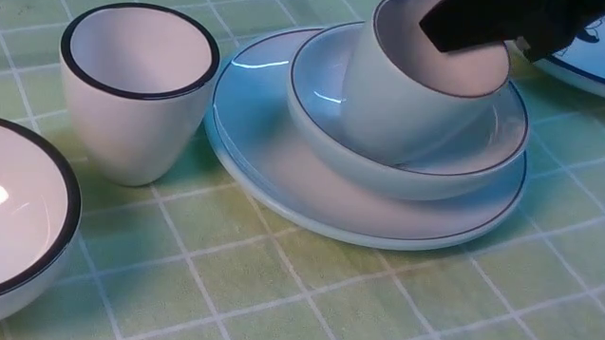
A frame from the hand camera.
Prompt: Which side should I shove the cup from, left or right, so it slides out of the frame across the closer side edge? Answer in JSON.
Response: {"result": "right"}

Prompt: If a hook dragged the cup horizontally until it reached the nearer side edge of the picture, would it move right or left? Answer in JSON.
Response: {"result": "left"}

